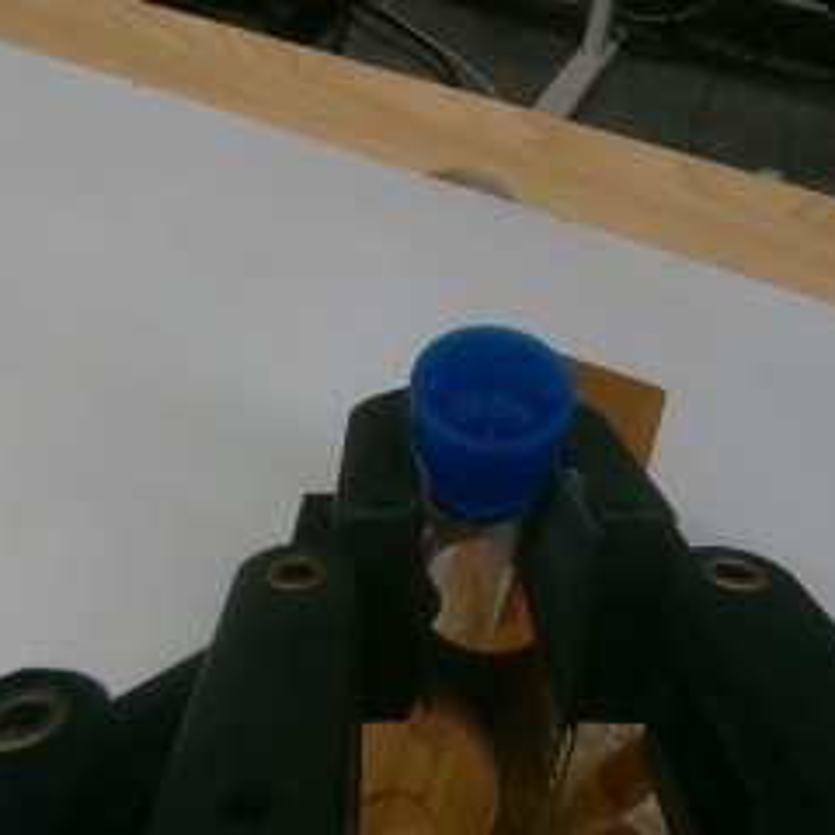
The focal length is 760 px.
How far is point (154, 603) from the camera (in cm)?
19.3
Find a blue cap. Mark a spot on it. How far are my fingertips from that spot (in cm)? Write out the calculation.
Where the fingertips would meet: pixel (455, 461), depth ≈ 11.2 cm
Blue cap: pixel (492, 377), depth ≈ 8.1 cm
Forward = object depth - fingertip depth = 8.1 - 11.2 = -3.1 cm
Right of the fingertips ≈ 0.2 cm
Down from the fingertips ≈ -1.1 cm
Straight-line distance = sqrt(forward^2 + right^2 + down^2) = sqrt((-3.1)^2 + 0.2^2 + (-1.1)^2) = 3.3 cm
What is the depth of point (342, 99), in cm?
37.1
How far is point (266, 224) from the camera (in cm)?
28.2
